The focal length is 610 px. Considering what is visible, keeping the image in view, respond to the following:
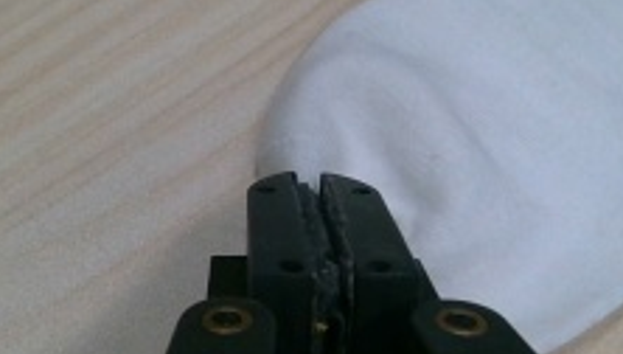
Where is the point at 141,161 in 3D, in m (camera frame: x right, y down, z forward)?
(-0.034, -0.003, 0.120)

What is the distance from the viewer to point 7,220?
0.360 ft

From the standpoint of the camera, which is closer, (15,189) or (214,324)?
(214,324)

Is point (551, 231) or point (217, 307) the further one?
point (551, 231)

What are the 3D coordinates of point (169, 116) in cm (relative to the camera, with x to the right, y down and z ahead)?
(-3.0, -1.3, 12.6)

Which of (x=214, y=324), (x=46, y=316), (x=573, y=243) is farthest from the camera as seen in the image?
(x=573, y=243)

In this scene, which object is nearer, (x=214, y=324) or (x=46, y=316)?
(x=214, y=324)

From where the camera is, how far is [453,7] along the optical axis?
0.14 metres

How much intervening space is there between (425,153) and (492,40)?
0.04 metres

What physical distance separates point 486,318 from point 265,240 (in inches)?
1.13

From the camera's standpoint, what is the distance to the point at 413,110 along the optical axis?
113mm

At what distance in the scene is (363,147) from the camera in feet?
0.36

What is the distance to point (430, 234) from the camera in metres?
0.10

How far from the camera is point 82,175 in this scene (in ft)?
0.38

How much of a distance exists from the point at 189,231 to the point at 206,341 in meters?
0.05

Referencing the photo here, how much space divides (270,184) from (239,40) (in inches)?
2.13

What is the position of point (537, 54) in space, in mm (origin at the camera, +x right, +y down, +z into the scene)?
(48, -26, 135)

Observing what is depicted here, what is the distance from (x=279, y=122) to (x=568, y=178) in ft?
0.20

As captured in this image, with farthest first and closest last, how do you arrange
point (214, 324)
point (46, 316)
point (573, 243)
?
point (573, 243), point (46, 316), point (214, 324)

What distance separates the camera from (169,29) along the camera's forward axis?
13.6 centimetres

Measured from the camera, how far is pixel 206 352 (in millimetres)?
63

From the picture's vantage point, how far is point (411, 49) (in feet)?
0.41

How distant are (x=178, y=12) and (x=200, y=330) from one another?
93mm
